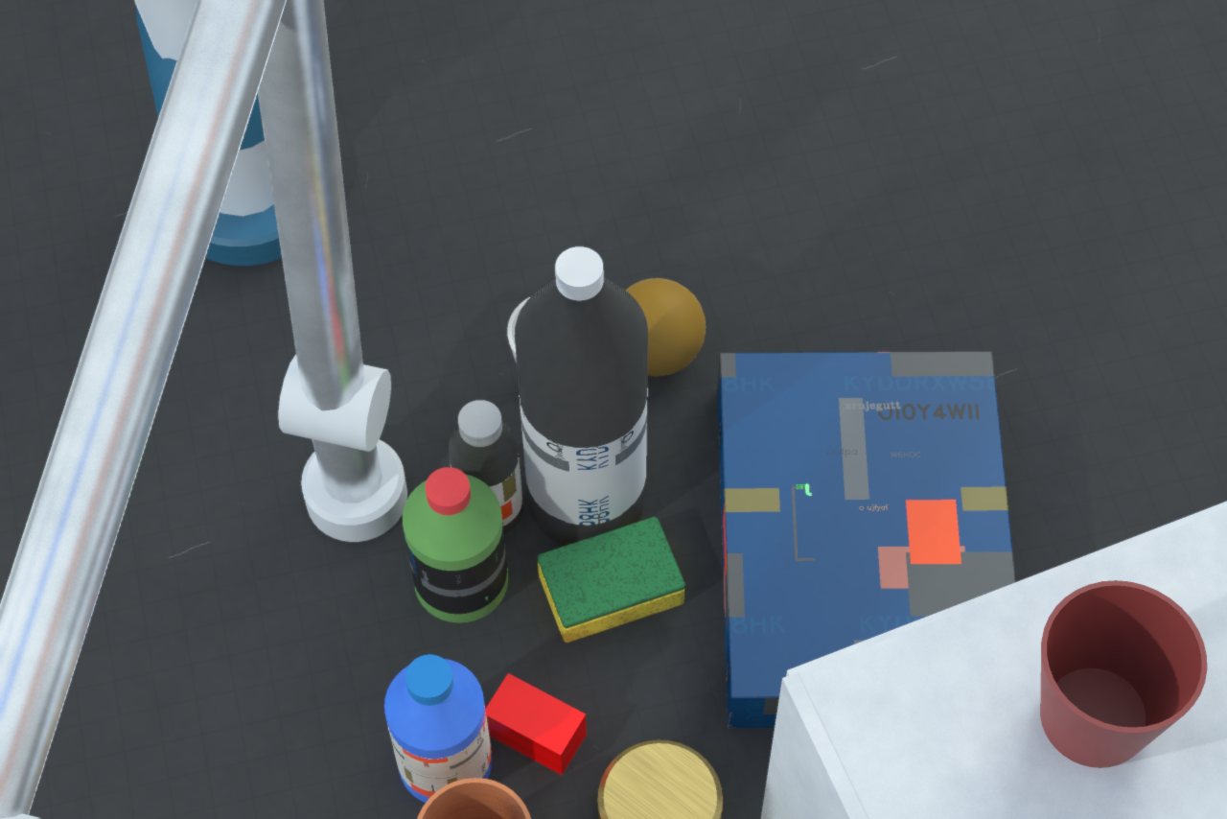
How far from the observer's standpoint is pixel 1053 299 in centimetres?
176.5

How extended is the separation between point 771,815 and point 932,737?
217 millimetres

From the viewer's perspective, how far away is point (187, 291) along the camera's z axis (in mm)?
1148

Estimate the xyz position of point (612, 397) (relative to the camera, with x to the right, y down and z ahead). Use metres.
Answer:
(-0.001, -0.008, 1.475)

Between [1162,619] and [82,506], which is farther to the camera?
[1162,619]

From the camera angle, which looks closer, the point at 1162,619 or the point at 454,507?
the point at 1162,619

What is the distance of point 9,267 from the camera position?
178.5 cm

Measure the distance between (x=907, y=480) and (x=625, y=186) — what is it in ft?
1.20

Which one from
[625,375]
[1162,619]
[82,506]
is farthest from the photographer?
[625,375]

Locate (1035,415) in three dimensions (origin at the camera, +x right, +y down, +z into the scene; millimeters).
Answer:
(321, 5, 1713)

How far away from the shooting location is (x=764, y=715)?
1.57m

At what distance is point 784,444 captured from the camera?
64.47 inches

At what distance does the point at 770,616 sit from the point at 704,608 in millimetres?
78

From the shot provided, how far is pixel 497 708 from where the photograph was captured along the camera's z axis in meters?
1.56

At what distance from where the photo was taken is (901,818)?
124.5 centimetres

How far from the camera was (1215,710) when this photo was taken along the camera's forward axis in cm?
127.6

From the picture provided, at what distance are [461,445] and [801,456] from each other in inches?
9.85
